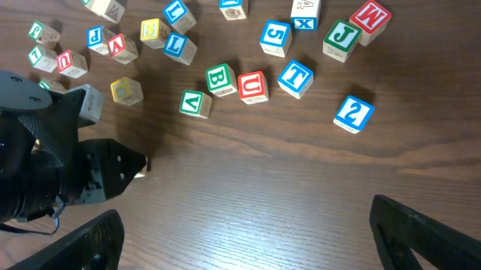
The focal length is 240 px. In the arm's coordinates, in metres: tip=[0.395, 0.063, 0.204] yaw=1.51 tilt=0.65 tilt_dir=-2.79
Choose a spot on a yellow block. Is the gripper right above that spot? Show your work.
Yellow block: pixel (149, 31)
Where the gripper would land: (288, 189)
Gap right in the picture ≈ -0.187 m
Gap up in the picture ≈ 0.217 m
Picture right, in the arm's axes = (cos(yaw), sin(yaw)) = (cos(1.51), sin(1.51)) = (0.061, 0.998)
Picture up, in the arm's axes = (-sin(yaw), cos(yaw)) = (-0.998, 0.061)
Move = gap right × picture right + gap up × picture up = -0.187 × (0.061, 0.998) + 0.217 × (-0.998, 0.061) = (-0.228, -0.173) m
New position = tip + move = (0.395, 0.063) + (-0.228, -0.173) = (0.167, -0.110) m
Length of the move = √((-0.228)² + (-0.173)²) = 0.286 m
Lined up (within 0.02 m)? 0.286 ≥ 0.02, so no
